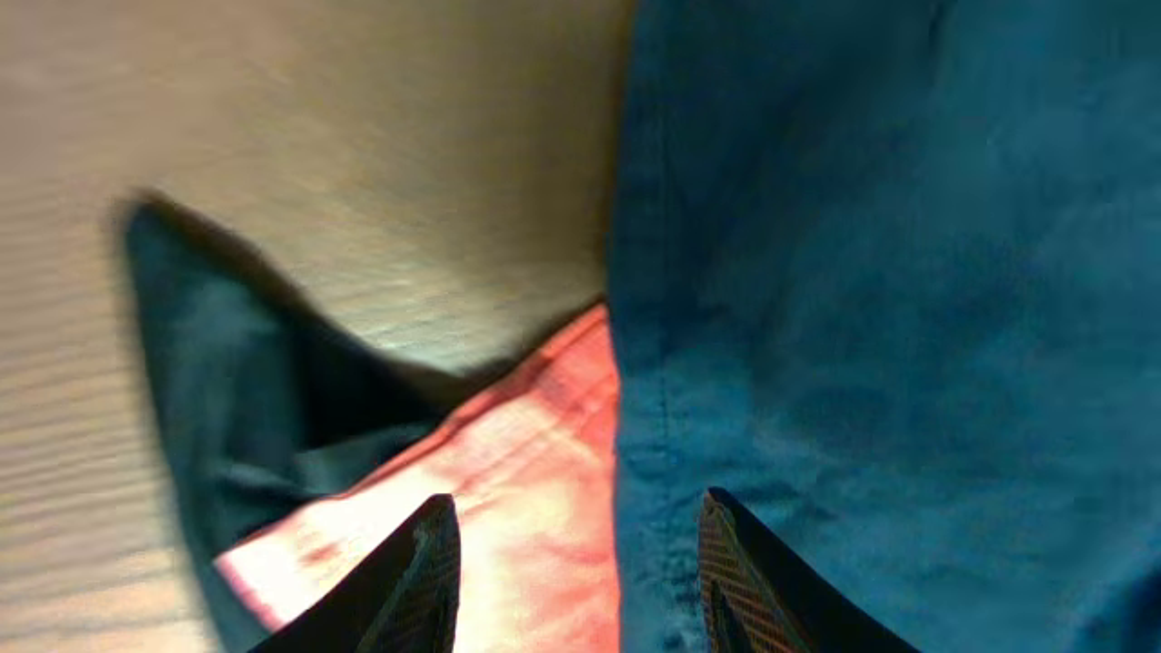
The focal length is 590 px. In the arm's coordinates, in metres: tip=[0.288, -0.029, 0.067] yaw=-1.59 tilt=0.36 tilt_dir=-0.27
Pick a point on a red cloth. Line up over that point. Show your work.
Red cloth: pixel (517, 454)
Spot straight below the gripper: (552, 424)
Offset right in the picture ≈ -0.010 m
Offset up in the picture ≈ -0.008 m
Picture right, in the arm's axes = (cos(yaw), sin(yaw)) = (cos(-1.59), sin(-1.59)) = (-0.019, -1.000)
Picture up, in the arm's axes = (-sin(yaw), cos(yaw)) = (1.000, -0.019)
Move = offset right · picture right + offset up · picture up = -0.010 · (-0.019, -1.000) + (-0.008) · (1.000, -0.019) = (-0.008, 0.010) m
Goal = tip + move = (0.288, -0.029) + (-0.008, 0.010) = (0.280, -0.019) m
Distance to move = √((-0.008)² + 0.010²) = 0.013 m
Already lined up (within 0.02 m)? 0.013 < 0.02, so yes
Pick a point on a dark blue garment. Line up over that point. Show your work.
Dark blue garment: pixel (884, 274)
Spot straight below the gripper: (552, 424)
Offset right in the picture ≈ 0.077 m
Offset up in the picture ≈ 0.043 m
Picture right, in the arm's axes = (cos(yaw), sin(yaw)) = (cos(-1.59), sin(-1.59)) = (-0.019, -1.000)
Picture up, in the arm's axes = (-sin(yaw), cos(yaw)) = (1.000, -0.019)
Move = offset right · picture right + offset up · picture up = 0.077 · (-0.019, -1.000) + 0.043 · (1.000, -0.019) = (0.042, -0.078) m
Goal = tip + move = (0.288, -0.029) + (0.042, -0.078) = (0.330, -0.107) m
Distance to move = √(0.042² + (-0.078)²) = 0.089 m
Already lined up (within 0.02 m)? 0.089 ≥ 0.02, so no
